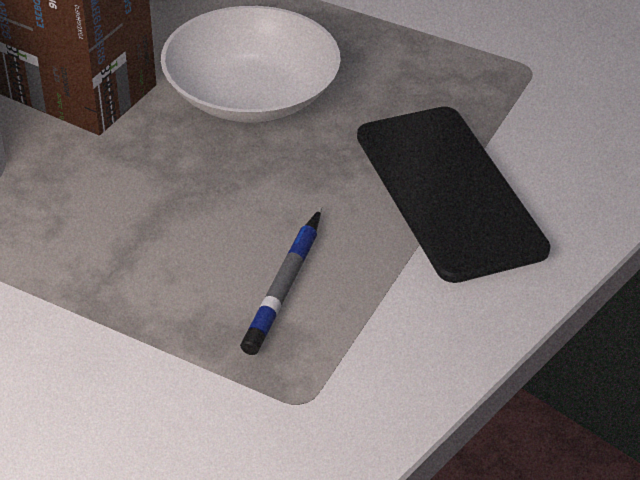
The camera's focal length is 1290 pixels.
How far is the phone at (452, 195) from me, looking through this camera? (in meters) Return JSON.

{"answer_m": 0.813}

How far is the bowl at (250, 62) from me, looking through this camera? (in meters) Return JSON.

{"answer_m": 0.916}

How far is the point at (209, 284) from me, looking through this camera? (in meters) Return JSON.

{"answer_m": 0.764}

How far is the point at (136, 50) from me, looking through this camera? (in meters) Return JSON.

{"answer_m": 0.860}

How far is the pen at (280, 286) from me, looking through this camera? (in meters) Return JSON.

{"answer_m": 0.749}

How far is the point at (639, 214) from me, looking through this camera? (in meters) Return JSON.

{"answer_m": 0.817}

For this image, determine the depth of the point at (76, 17). (in meters) Return JSON.

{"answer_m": 0.798}

